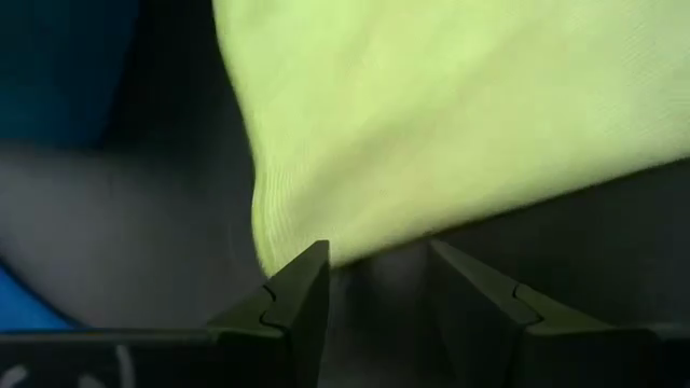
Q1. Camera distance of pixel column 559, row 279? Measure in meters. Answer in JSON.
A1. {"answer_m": 0.113}

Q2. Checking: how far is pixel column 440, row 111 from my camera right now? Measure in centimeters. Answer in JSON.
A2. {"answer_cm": 12.6}

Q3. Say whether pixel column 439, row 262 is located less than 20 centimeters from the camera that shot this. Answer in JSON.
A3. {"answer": true}

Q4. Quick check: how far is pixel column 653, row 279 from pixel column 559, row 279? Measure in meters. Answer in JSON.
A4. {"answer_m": 0.026}

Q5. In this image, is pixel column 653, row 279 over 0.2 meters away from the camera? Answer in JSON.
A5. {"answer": false}

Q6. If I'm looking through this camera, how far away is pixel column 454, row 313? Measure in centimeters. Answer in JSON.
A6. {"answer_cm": 8.5}

